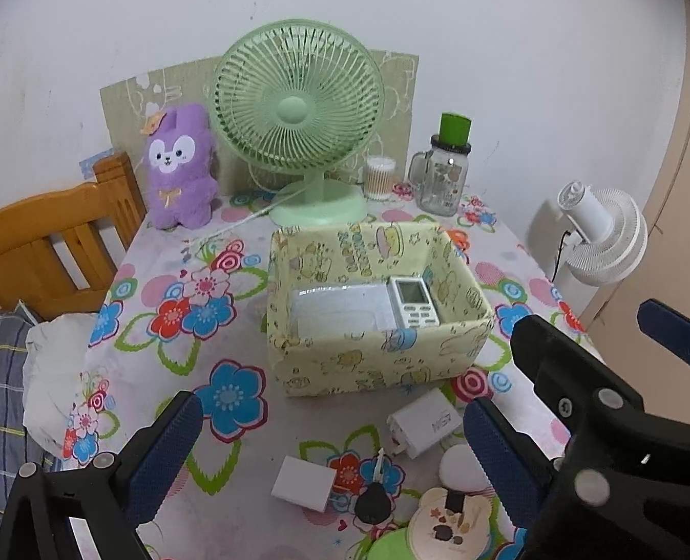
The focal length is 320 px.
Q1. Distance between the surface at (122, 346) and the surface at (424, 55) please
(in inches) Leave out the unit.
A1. 26.9

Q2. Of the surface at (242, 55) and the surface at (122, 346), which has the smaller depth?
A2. surface at (242, 55)

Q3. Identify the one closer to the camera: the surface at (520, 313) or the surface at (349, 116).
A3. surface at (349, 116)

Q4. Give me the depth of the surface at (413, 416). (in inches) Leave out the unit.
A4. 10.2

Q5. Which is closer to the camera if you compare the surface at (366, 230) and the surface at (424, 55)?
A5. surface at (366, 230)

